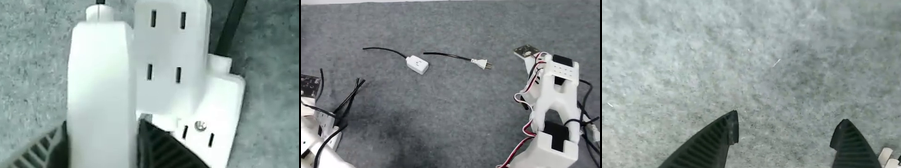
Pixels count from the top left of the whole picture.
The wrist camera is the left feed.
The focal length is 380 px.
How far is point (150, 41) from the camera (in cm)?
17.6
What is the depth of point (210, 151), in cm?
18.3
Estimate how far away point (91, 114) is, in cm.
12.5
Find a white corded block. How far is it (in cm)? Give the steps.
Pixel: (101, 93)
Opposite edges: (67, 93), (134, 93)
Apparent span = 134 - 67 = 67 px
True span ~ 2.2 cm
Distance from the camera = focal length * true span / apparent span = 380 * 2.2 / 67 = 12.5 cm
